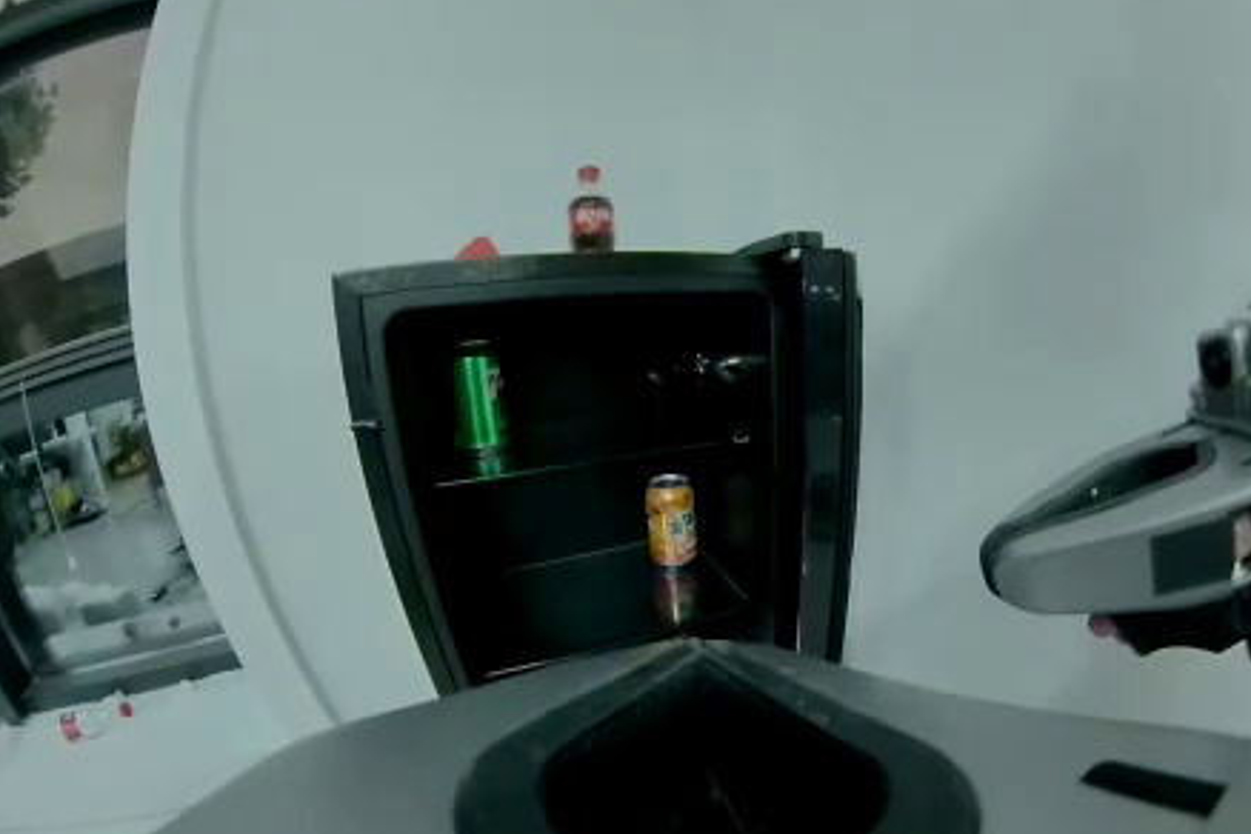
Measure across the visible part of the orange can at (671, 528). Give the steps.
True span ≈ 11.9 cm
Endpoints: (671, 475), (671, 566)
Span in the image = 566 - 475 = 91 px
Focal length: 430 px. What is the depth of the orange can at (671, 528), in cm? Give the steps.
Distance from the camera = focal length × true span / span in the image = 430 × 11.9 / 91 = 56.2 cm
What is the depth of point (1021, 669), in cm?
52.3
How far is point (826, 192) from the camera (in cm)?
65.0
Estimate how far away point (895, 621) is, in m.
0.706
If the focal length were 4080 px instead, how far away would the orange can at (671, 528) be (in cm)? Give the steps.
Distance from the camera = focal length × true span / span in the image = 4080 × 11.9 / 91 = 533.5 cm
